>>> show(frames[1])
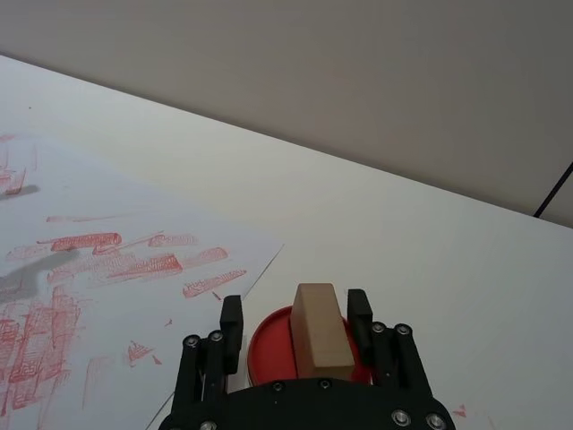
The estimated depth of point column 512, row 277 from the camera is 0.266 meters.
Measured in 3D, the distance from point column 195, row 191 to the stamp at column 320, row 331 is 0.181 meters.
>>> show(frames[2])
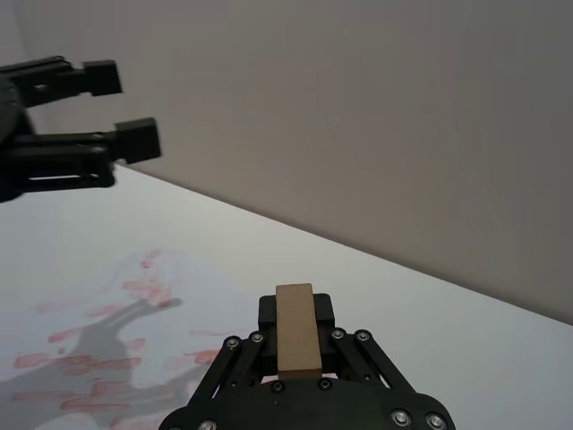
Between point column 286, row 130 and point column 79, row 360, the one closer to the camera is point column 79, row 360.
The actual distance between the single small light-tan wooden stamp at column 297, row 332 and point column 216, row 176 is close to 0.404 meters.
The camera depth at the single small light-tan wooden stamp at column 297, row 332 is 0.143 meters.
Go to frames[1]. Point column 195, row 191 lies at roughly 0.303 meters from the camera.
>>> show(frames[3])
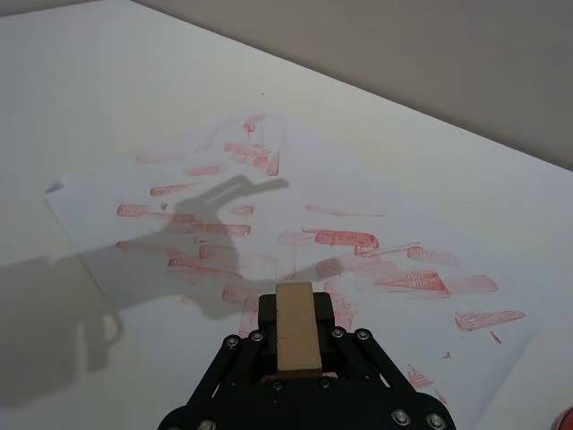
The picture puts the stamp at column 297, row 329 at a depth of 0.143 meters.
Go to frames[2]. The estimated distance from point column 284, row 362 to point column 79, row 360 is 0.237 meters.
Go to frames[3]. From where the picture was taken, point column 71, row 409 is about 0.161 meters away.
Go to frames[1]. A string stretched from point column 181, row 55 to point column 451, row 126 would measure 0.278 meters.
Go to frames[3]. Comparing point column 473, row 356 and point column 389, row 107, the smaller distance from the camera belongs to point column 473, row 356.
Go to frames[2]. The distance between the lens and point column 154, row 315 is 0.331 meters.
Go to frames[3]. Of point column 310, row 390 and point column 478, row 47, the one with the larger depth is point column 478, row 47.
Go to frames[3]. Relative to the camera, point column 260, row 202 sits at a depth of 0.258 meters.
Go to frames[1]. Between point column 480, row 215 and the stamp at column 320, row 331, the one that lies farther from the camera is point column 480, row 215.
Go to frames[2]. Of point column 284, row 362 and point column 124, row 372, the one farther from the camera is point column 124, row 372.
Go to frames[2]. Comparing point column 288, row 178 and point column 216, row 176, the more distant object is point column 216, row 176.
